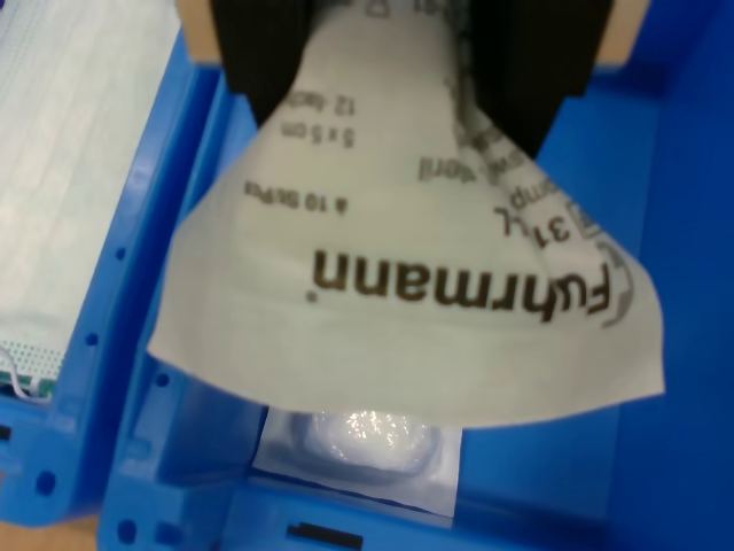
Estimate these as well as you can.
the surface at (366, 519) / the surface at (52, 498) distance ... 83 mm
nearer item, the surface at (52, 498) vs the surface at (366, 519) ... The surface at (52, 498)
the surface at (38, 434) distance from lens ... 154 mm
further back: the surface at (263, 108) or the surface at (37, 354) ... The surface at (37, 354)
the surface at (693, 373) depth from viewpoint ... 211 mm
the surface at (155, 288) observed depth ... 152 mm
